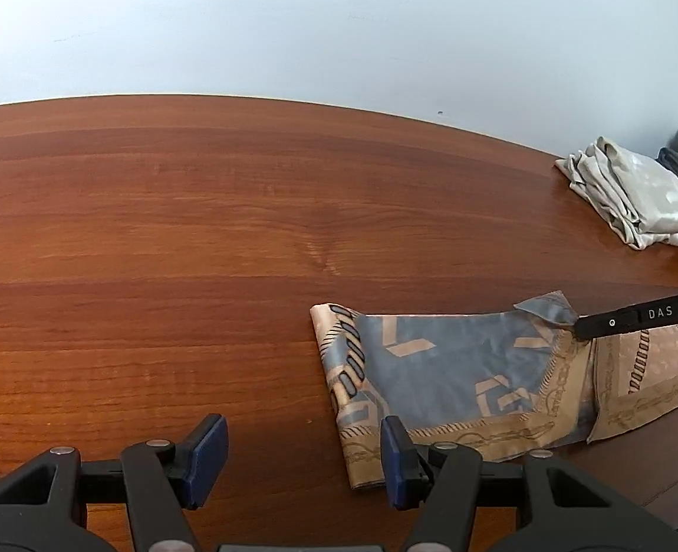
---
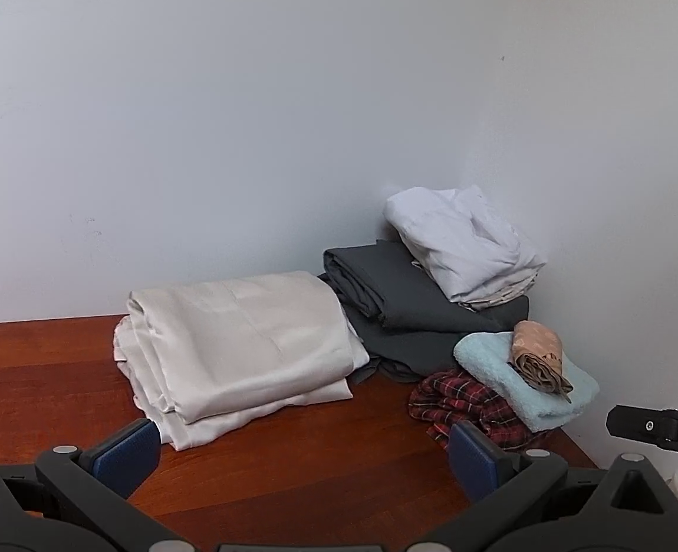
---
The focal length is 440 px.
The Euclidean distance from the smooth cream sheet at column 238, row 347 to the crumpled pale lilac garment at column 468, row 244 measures 35.5cm.
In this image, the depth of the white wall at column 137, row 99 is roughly 48.6cm.
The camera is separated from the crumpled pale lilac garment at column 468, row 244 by 61.8cm.
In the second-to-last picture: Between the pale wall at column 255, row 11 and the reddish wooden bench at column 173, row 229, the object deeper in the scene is the pale wall.
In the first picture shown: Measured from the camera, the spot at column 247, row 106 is 55.0cm away.
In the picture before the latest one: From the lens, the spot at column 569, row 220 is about 57.9cm away.
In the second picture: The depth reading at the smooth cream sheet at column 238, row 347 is 49.4cm.
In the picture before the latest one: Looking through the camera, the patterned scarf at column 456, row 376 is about 31.2cm away.
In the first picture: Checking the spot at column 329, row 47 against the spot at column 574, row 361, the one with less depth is the spot at column 574, row 361.
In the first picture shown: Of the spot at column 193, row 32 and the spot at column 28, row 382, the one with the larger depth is the spot at column 193, row 32.
